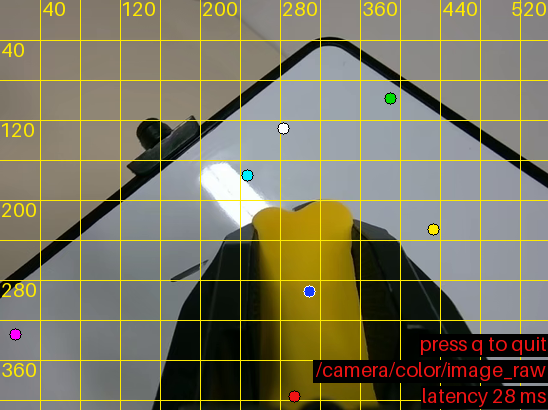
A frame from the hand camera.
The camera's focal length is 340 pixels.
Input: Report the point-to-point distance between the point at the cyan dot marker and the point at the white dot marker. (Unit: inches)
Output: About 1 inch
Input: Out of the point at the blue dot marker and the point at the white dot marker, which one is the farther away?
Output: The point at the white dot marker
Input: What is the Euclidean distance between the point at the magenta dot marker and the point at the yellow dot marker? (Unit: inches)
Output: About 6 inches
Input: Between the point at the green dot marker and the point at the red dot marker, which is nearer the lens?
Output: The point at the red dot marker
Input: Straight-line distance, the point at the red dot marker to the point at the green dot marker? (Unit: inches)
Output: About 5 inches
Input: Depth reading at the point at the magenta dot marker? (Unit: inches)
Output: About 5 inches
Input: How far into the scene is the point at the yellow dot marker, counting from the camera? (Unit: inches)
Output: About 5 inches
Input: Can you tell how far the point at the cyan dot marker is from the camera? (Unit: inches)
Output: About 5 inches
